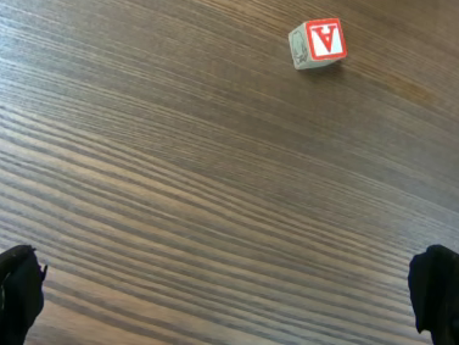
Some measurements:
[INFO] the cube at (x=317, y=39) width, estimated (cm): 3.9
